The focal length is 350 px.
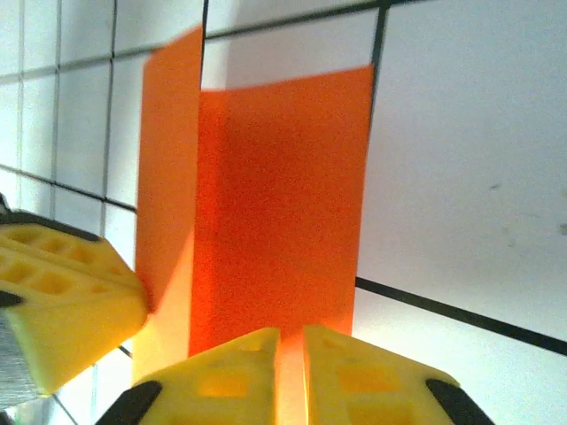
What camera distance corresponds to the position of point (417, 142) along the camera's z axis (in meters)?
0.116

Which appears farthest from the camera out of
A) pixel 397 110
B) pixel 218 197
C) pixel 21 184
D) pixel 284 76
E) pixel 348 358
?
pixel 21 184

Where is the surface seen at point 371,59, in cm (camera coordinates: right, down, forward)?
(3.2, -5.6, 12.5)

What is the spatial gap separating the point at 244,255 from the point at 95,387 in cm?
20.5

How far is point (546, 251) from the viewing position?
0.095 meters

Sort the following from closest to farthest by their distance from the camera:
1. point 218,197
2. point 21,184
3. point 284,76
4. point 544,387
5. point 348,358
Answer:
1. point 348,358
2. point 544,387
3. point 284,76
4. point 218,197
5. point 21,184

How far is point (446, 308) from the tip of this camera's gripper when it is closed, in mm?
54

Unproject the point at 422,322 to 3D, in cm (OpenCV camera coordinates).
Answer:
(4.7, 3.6, 11.7)

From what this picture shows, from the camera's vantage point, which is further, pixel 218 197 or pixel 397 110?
pixel 218 197

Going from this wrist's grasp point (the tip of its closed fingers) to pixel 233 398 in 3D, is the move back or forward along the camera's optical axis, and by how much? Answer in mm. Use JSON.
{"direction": "back", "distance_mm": 34}

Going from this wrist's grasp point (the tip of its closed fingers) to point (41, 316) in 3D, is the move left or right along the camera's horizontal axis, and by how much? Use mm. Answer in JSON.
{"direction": "left", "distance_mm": 74}

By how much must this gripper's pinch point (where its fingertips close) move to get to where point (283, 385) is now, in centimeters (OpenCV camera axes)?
(-0.2, 4.1, 6.2)

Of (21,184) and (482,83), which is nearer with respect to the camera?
(482,83)

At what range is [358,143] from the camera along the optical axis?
0.424 ft

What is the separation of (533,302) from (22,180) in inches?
17.64

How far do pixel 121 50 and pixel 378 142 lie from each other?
199mm

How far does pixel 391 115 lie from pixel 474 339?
0.254ft

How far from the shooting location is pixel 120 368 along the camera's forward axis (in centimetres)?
24.8

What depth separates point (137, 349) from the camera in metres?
0.140

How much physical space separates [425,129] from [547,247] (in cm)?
4.9

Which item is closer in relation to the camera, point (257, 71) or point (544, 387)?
point (544, 387)

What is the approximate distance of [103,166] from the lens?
255mm

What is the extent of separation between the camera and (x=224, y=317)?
177 millimetres

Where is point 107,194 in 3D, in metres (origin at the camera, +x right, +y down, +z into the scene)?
(-0.127, -0.016, 0.252)

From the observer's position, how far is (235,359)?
7.3 centimetres

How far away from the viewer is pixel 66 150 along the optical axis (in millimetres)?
295

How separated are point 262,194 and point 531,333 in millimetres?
109
